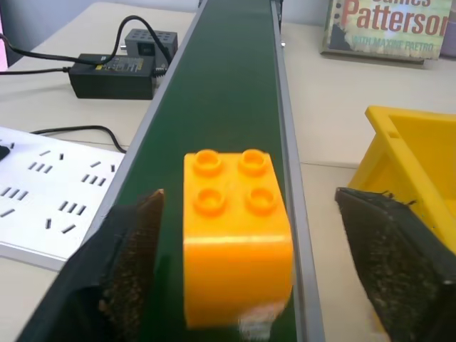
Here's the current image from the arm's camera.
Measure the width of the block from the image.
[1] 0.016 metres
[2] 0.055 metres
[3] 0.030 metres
3
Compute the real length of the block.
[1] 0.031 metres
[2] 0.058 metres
2
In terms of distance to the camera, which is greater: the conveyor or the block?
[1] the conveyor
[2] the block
1
